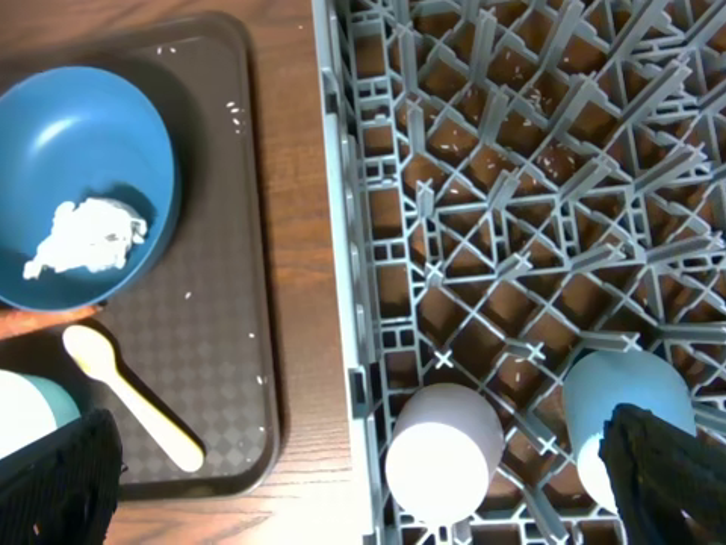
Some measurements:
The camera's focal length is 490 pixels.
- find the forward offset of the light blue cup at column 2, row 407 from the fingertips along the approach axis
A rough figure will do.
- 25 cm.
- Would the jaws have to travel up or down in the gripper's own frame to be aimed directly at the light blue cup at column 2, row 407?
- Down.
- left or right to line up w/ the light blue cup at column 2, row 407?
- Left.
